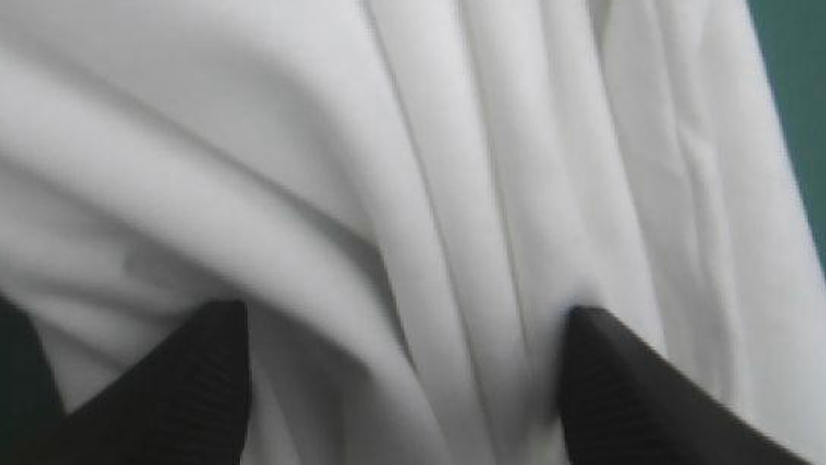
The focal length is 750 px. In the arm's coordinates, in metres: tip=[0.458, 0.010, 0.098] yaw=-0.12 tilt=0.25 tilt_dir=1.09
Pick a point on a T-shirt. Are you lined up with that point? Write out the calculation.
T-shirt: pixel (371, 58)
Going straight down, the gripper lands at: (407, 358)
Error right in the image ≈ -0.007 m
Error up in the image ≈ 0.048 m
Image right, in the arm's axes = (cos(yaw), sin(yaw)) = (cos(-0.12), sin(-0.12)) = (0.993, -0.120)
Image up, in the arm's axes = (-sin(yaw), cos(yaw)) = (0.120, 0.993)
Move = error right · image right + error up · image up = -0.007 · (0.993, -0.120) + 0.048 · (0.120, 0.993) = (-0.001, 0.049) m
Target = tip + move = (0.458, 0.010) + (-0.001, 0.049) = (0.457, 0.059) m
Distance to move = √((-0.001)² + 0.049²) = 0.049 m
Lined up (within 0.02 m)? 0.049 ≥ 0.02, so no
